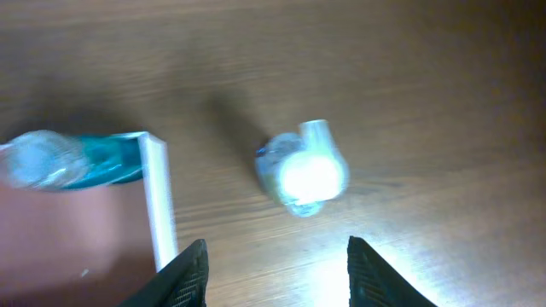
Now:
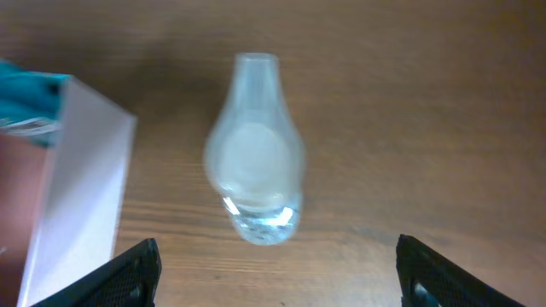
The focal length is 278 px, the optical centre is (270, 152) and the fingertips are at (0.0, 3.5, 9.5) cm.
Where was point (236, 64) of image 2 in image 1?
[234, 84]
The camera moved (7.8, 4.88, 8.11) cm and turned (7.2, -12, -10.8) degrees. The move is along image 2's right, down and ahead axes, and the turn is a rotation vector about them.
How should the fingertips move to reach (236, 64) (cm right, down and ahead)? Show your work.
Match in image 1: (234, 84)
Lens distortion: small
Without the rotation = (234, 84) rotated by (-7.2, 12, 10.8) degrees = (302, 120)
Parallax in x = 302 - 236 = 66 px
Pixels from centre = 302 - 270 = 32 px
Depth = (focal length * move right - pixels from centre * move ahead) / parallax = (278 * 7.8 - 32 * 8.11) / 66 = (2168.4 - 259.52) / 66 = 1908.88 / 66 = 28.9 cm
Right of the camera = (x - centre x) * depth / focal length = (236 - 270) * 28.9 / 278 = -3.5 cm
Down from the camera = (y - centre y) * depth / focal length = (64 - 152) * 28.9 / 278 = -9.1 cm
From the fingertips = (right, down, depth) - fingertips = (-3.5, -9.1, 28.9) - (0.0, 3.5, 9.5) = (-3.5, -12.6, 19.4) cm
Between the fingers? no
